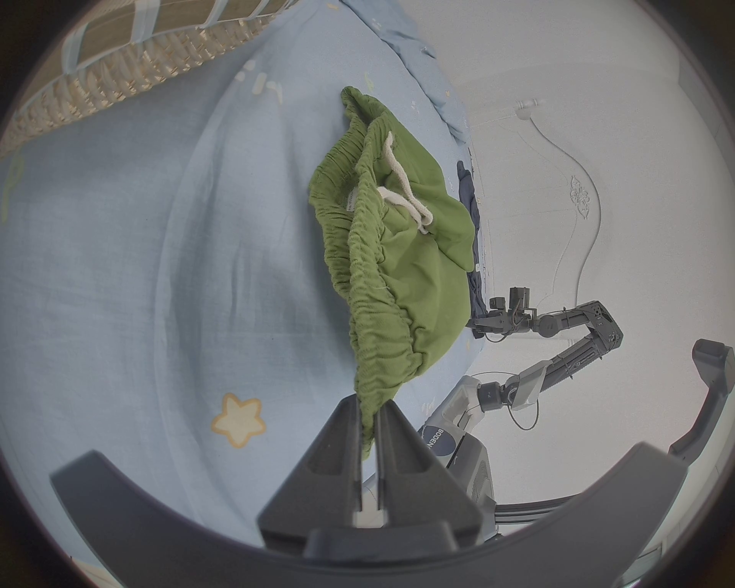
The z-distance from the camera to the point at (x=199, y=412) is 8.0 centimetres.
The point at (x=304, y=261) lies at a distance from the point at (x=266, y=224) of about 3.8 centimetres.
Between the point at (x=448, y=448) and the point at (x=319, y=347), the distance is 29.4 centimetres.
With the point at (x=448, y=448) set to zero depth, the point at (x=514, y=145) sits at 52.6 centimetres.
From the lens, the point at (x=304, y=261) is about 14.3 centimetres away.
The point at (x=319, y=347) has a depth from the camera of 15.0 centimetres.
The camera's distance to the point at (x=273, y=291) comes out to 12.3 centimetres.
